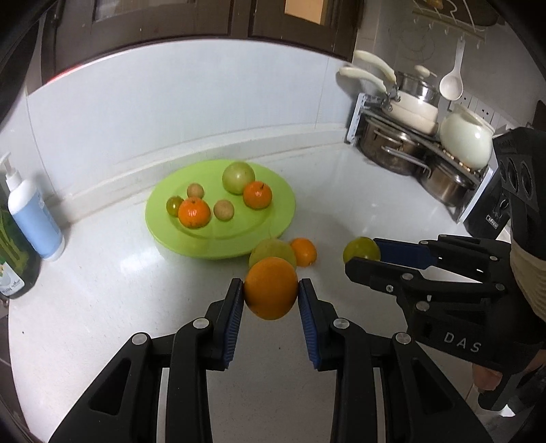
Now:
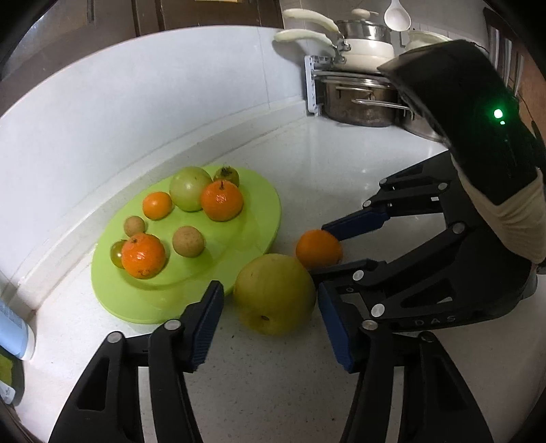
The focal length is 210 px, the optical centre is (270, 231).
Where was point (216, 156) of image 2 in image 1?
[261, 155]
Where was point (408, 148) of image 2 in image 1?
[415, 199]
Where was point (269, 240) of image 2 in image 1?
[279, 232]
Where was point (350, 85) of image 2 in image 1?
[386, 134]
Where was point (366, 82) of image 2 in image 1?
[401, 135]
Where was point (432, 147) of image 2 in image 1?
[438, 207]
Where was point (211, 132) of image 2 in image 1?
[263, 134]
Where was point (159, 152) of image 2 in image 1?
[219, 137]
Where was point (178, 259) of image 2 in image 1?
[216, 223]
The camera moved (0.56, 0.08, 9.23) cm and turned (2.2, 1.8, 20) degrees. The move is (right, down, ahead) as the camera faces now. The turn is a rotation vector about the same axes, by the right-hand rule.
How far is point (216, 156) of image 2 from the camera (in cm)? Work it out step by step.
In image 1: (261, 155)
Lens distortion: too large to triangulate
Depth by eye ≈ 33.5 cm
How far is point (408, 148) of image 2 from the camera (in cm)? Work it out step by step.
In image 1: (415, 199)
Lens distortion: too large to triangulate
Depth by eye ≈ 31.1 cm
